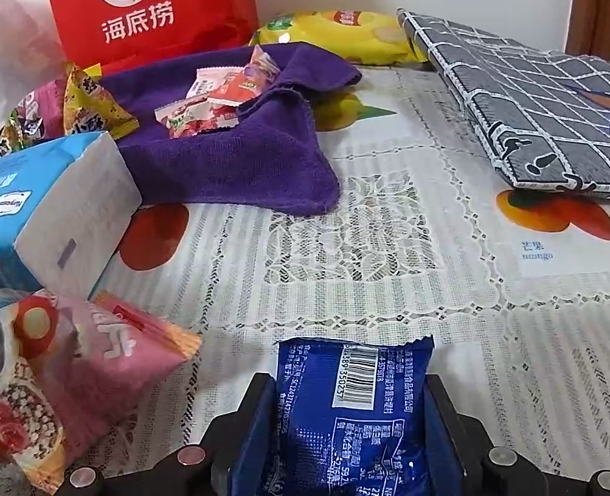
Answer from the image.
Tell me which of the purple cloth located at x=228, y=162 and the blue snack packet located at x=344, y=442 is more distant from the lens.
Answer:
The purple cloth
does the yellow chip bag located at x=338, y=34 sit further than 6 inches away from the lens
Reply YES or NO.
Answer:
YES
the spot at x=483, y=493 further from lens than the spot at x=528, y=95
Reply YES or NO.
Answer:
NO
closer to camera: the grey checked folded cover located at x=581, y=120 or the spot at x=390, y=338?
Answer:
The spot at x=390, y=338
Which is the more distant of the spot at x=567, y=398 and the spot at x=193, y=179?
Answer:
The spot at x=193, y=179
